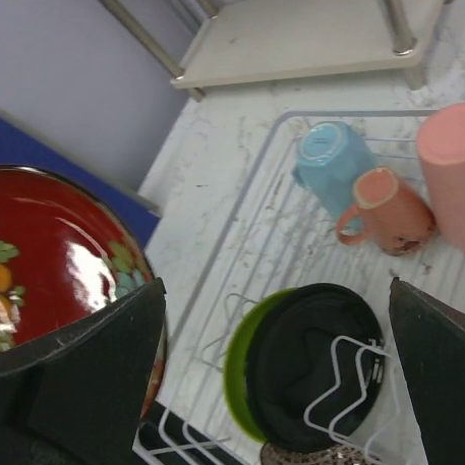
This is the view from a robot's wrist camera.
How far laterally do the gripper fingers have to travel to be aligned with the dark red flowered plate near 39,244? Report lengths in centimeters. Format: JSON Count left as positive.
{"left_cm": 12.8}
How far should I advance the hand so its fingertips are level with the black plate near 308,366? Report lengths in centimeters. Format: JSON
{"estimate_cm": 6.0}
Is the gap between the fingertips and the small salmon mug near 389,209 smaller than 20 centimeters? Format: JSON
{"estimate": false}
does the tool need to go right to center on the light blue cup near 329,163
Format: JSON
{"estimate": true}
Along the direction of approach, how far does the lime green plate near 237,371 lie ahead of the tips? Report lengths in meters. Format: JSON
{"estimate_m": 0.052}
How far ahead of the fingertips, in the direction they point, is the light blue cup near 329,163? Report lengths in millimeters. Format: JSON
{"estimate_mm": 226}
